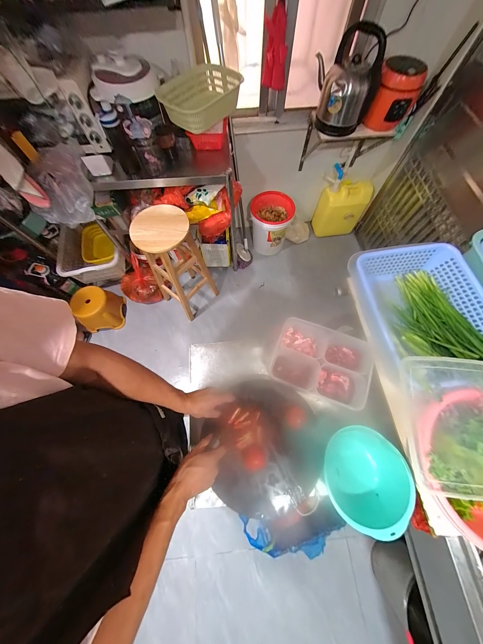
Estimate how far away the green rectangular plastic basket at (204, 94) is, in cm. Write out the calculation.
Endpoints: (169, 119), (241, 74)
True span: about 37.4 cm
Span in the image = sqrt((241 - 169)^2 + (119 - 74)^2) = 85 px
Focal length: about 210 px
Distance = focal length * true span / span in the image = 210 * 37.4 / 85 = 92.4 cm
